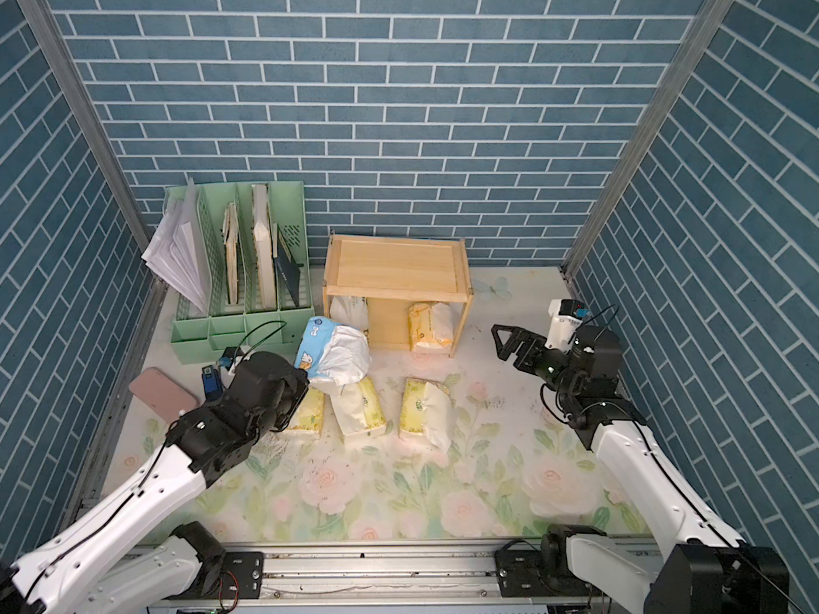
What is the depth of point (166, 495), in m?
0.47
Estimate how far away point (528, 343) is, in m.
0.74
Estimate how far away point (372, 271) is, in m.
0.94
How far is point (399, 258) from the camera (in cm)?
96.0
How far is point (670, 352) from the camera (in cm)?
89.7
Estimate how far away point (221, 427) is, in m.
0.53
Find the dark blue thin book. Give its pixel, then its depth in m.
(289, 272), 1.044 m
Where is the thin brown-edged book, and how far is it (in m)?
(231, 221), 1.031 m
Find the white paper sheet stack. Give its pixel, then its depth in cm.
(180, 250), 90.3 cm
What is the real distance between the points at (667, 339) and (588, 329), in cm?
38.3
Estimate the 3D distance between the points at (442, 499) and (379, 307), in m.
0.47
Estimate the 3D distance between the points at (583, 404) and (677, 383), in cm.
41.3
